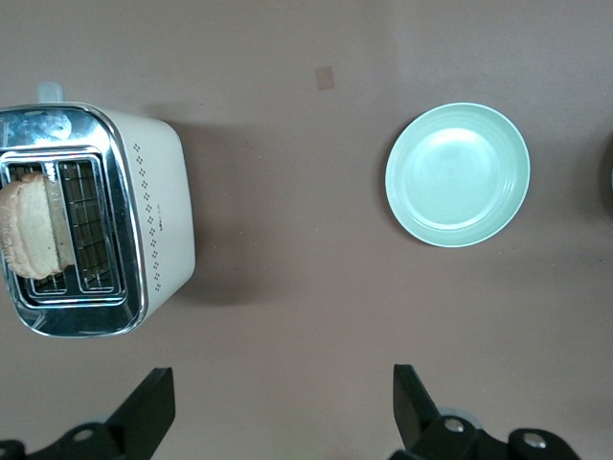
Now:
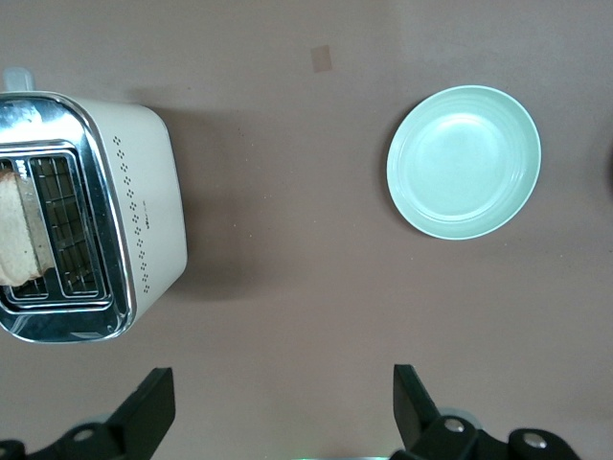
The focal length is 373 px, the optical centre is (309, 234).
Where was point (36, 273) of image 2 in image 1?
[57, 269]
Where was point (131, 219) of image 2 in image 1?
[147, 220]
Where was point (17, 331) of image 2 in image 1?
[35, 325]
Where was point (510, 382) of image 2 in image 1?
[508, 391]
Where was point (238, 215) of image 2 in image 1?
[245, 222]
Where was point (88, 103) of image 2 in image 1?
[112, 113]
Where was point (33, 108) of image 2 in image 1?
[64, 117]
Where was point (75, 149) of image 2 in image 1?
[99, 154]
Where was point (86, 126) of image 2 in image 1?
[111, 133]
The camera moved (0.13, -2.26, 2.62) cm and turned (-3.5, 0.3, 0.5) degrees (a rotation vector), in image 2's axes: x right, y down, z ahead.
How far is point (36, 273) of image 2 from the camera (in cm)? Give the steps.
In image 1: (57, 269)
Lens distortion: small
With the camera's turn undone = (57, 269) rotated by (3.5, -0.3, -0.5) degrees = (55, 248)
Shift in y = 248 - 273 = -25 px
Pixels from centre = 248 - 234 = 14 px
Depth = (focal length * move down - pixels from centre * move ahead) / shift = (373 * (-2.26) - 14 * 2.62) / (-25) = (-842.98 - 36.68) / (-25) = -879.66 / (-25) = 35.2 cm
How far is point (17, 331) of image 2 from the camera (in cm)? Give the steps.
In image 1: (35, 325)
Lens distortion: small
With the camera's turn undone = (35, 325) rotated by (3.5, -0.3, -0.5) degrees = (36, 304)
Shift in y = 304 - 331 = -27 px
Pixels from centre = 304 - 234 = 70 px
Depth = (focal length * move down - pixels from centre * move ahead) / shift = (373 * (-2.26) - 70 * 2.62) / (-27) = (-842.98 - 183.4) / (-27) = -1026.38 / (-27) = 38.0 cm
